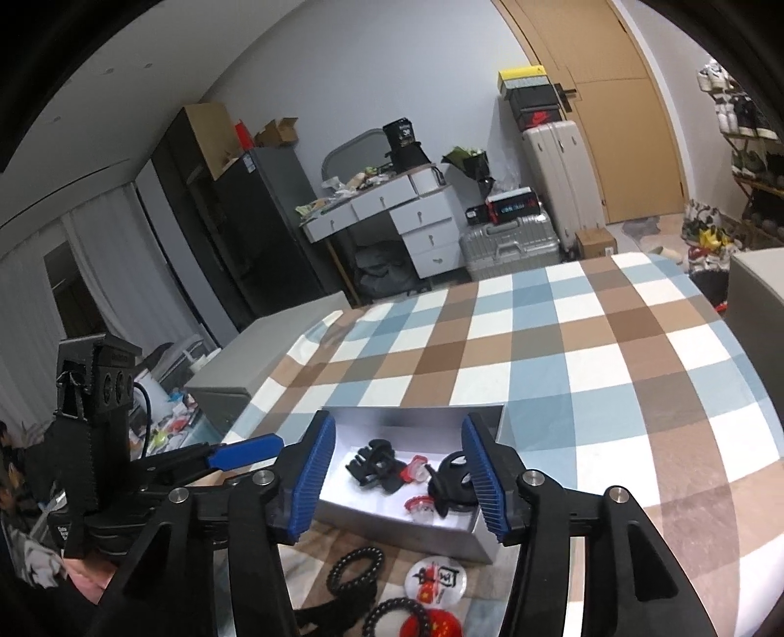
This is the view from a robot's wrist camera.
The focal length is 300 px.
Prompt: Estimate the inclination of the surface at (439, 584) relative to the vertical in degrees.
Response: 83

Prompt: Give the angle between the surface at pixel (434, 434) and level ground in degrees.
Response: 86

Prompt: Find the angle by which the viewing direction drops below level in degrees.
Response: 22

